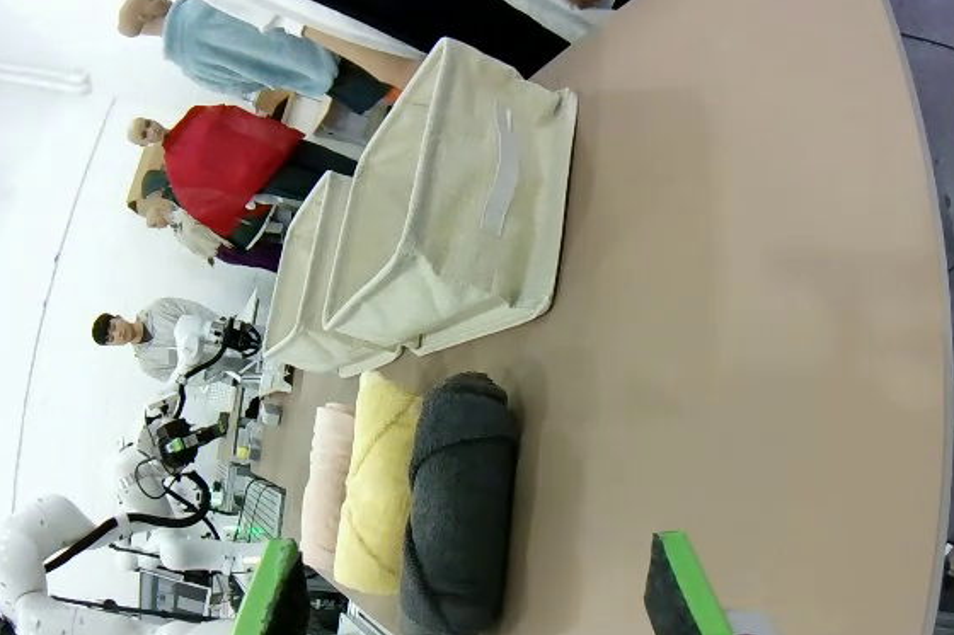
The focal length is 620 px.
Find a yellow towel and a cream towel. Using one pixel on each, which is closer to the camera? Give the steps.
Yellow towel: at (375, 509), depth ≈ 60.5 cm
Cream towel: at (334, 428), depth ≈ 77.8 cm
Comparison: 60.5 < 77.8
Closer: yellow towel
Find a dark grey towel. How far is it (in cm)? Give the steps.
Position in the image: (465, 436)
Opposite edges: (413, 507), (510, 516)
Size in the image = √((510 − 413)² + (516 − 507)²) = 97 px
Real size ≈ 7.4 cm
Depth = focal length × real size ÷ size in the image = 620 × 7.4 ÷ 97 = 47.3 cm
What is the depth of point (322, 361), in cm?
85.8
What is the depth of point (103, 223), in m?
4.91
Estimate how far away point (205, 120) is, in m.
2.90
